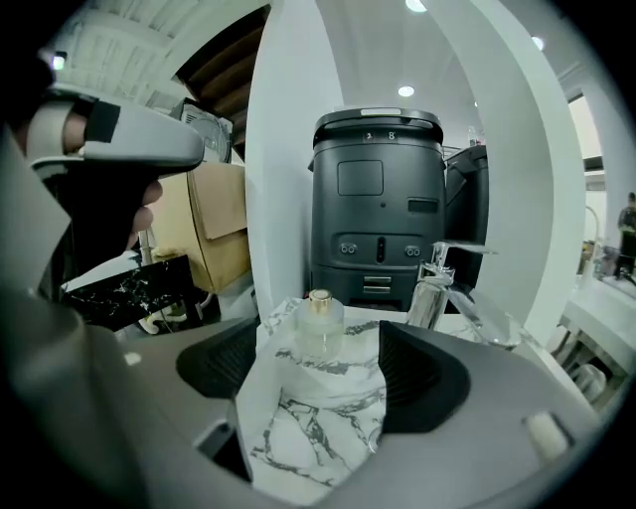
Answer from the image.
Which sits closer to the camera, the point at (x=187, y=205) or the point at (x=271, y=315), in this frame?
the point at (x=271, y=315)

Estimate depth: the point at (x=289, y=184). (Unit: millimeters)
approximately 680 mm

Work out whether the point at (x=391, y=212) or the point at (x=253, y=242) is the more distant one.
the point at (x=253, y=242)

